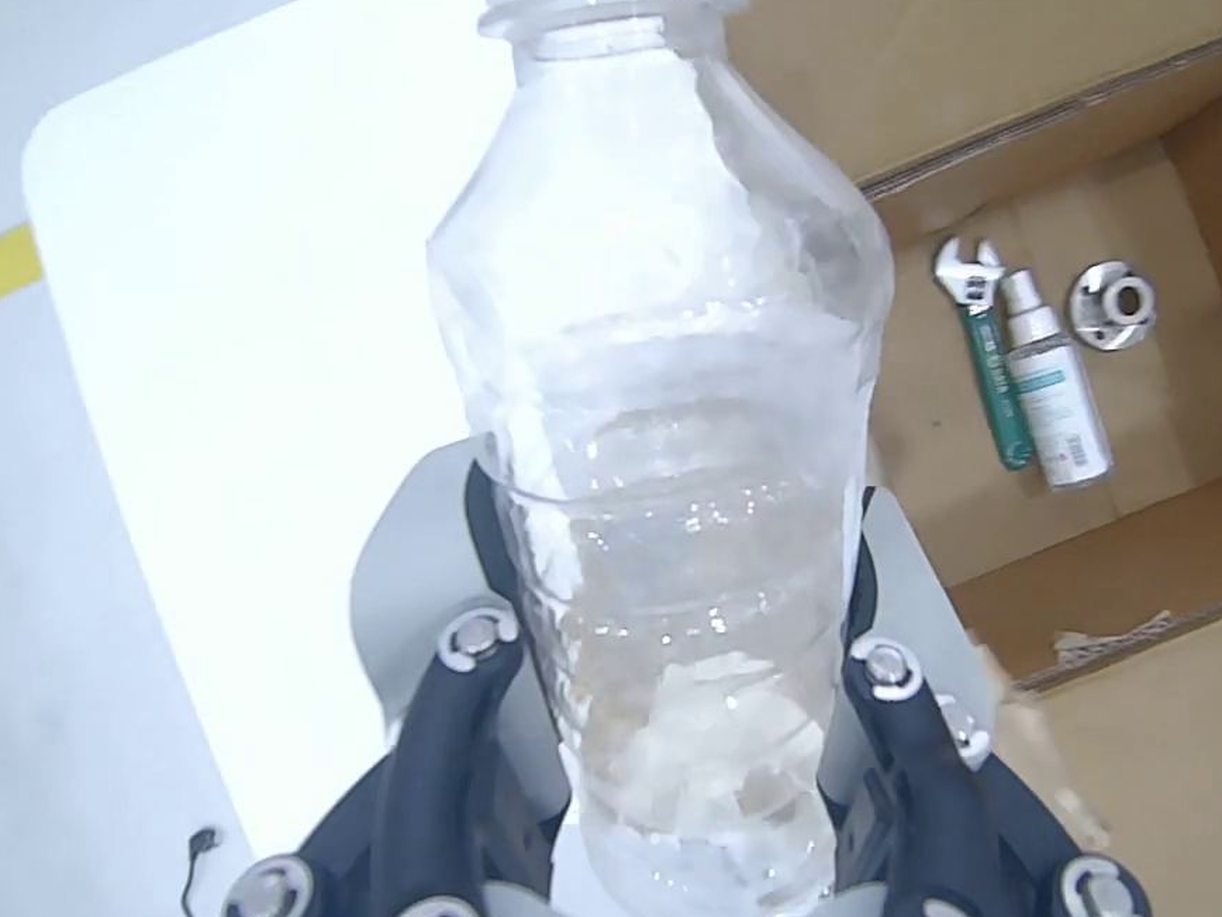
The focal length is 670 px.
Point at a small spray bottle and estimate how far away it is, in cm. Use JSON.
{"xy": [1050, 386], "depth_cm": 41.0}
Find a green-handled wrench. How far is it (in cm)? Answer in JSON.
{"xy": [976, 278], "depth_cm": 43.1}
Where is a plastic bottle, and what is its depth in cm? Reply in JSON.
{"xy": [663, 293], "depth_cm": 8.6}
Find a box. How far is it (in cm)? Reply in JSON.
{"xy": [1070, 3], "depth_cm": 25.2}
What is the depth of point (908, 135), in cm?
27.3
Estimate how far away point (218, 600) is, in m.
0.469
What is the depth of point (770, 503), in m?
0.100
